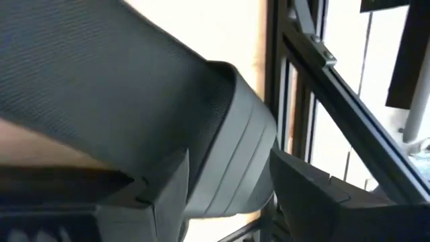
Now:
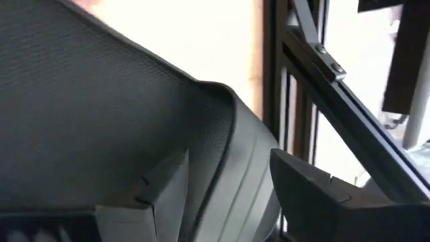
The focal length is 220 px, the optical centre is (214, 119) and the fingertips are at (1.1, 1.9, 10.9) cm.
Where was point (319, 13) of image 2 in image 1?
[318, 11]
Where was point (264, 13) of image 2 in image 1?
[268, 8]
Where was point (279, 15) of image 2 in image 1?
[280, 10]
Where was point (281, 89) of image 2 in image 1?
[280, 75]
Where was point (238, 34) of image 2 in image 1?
[244, 25]
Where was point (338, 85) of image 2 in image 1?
[329, 70]
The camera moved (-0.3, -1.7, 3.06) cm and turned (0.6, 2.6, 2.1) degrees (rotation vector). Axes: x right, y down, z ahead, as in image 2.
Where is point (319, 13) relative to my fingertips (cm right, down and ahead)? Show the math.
In image 1: (318, 11)
Lens distortion: small
Without the rotation = (318, 11) rotated by (-0.6, -2.6, -2.1) degrees = (302, 12)
Disparity in x = 302 - 319 = -17 px
Pixels from centre = 302 - 214 = 88 px
Depth = (focal length × move right - pixels from centre × move ahead) / disparity = (220 × (-0.3) - 88 × 3.06) / (-17) = (-66 - 269.28) / (-17) = -335.28 / (-17) = 19.7 cm
Right of the camera ≈ 9.6 cm
Down from the camera ≈ -9.5 cm
Offset = (right, down, depth) - fingertips = (9.6, -9.5, 19.7) - (1.1, 1.9, 10.9) = (8.5, -11.4, 8.8) cm
If I closed now, would that point be between the fingertips? no
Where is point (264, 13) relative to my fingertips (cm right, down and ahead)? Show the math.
In image 1: (268, 8)
Lens distortion: small
Without the rotation = (268, 8) rotated by (-0.6, -2.6, -2.1) degrees = (253, 10)
Disparity in x = 253 - 264 = -11 px
Pixels from centre = 253 - 214 = 39 px
Depth = (focal length × move right - pixels from centre × move ahead) / disparity = (220 × (-0.3) - 39 × 3.06) / (-11) = (-66 - 119.34) / (-11) = -185.34 / (-11) = 16.8 cm
Right of the camera = (x - centre x) × depth / focal length = (264 - 214) × 16.8 / 220 = 3.8 cm
Down from the camera = (y - centre y) × depth / focal length = (13 - 119) × 16.8 / 220 = -8.1 cm
Offset = (right, down, depth) - fingertips = (3.8, -8.1, 16.8) - (1.1, 1.9, 10.9) = (2.7, -10.0, 5.9) cm
If I closed now, would that point be between the fingertips? no
